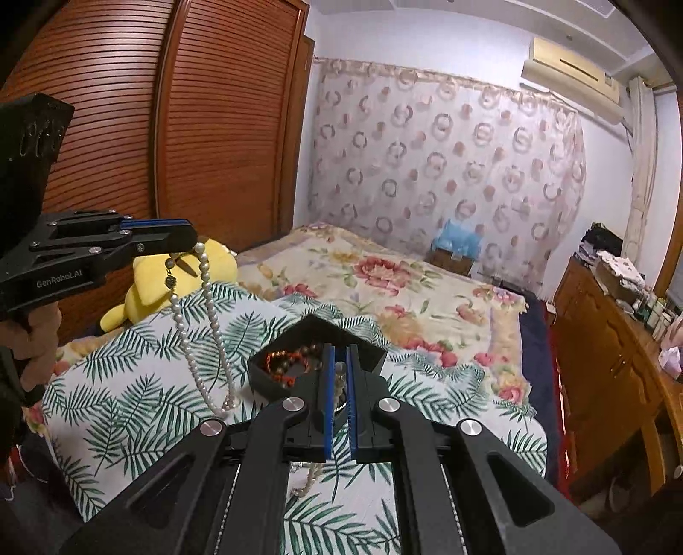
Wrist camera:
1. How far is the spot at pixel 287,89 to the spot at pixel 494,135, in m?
Approximately 1.472 meters
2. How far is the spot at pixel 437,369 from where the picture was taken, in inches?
Approximately 28.2 inches
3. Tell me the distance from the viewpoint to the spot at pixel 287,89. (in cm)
Approximately 105.2 centimeters
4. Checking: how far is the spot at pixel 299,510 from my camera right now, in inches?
Approximately 7.5 inches
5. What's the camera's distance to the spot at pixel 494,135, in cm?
Approximately 145.4 centimeters
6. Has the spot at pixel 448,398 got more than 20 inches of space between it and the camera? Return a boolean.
False
